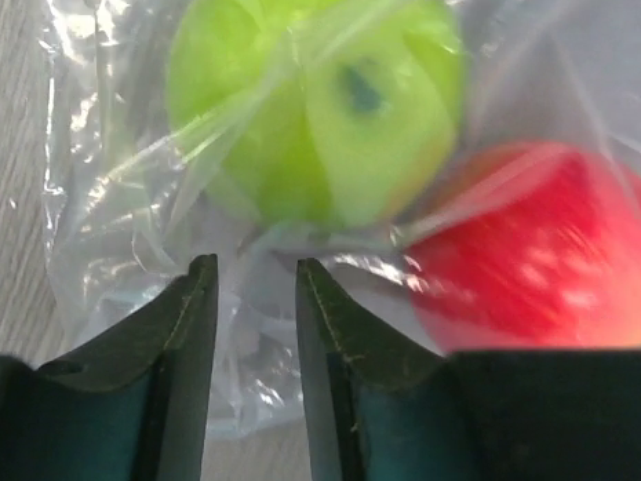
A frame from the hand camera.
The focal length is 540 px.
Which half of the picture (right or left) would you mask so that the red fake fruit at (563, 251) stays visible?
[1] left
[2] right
1
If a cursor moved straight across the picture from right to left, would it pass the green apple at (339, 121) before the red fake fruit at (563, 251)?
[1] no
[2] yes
1
